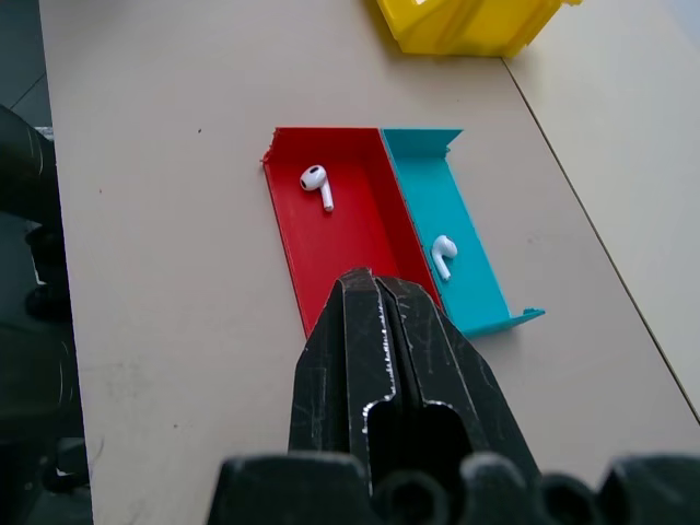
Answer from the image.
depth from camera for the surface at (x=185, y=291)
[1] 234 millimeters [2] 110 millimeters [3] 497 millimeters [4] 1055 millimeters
1
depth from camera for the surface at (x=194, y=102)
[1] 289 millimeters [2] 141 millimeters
1
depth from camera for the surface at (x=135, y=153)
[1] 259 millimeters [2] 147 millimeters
1
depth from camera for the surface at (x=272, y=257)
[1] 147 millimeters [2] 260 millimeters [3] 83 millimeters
2
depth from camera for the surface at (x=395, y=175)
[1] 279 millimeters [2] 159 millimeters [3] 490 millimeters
1
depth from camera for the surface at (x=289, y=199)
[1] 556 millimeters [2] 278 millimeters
2
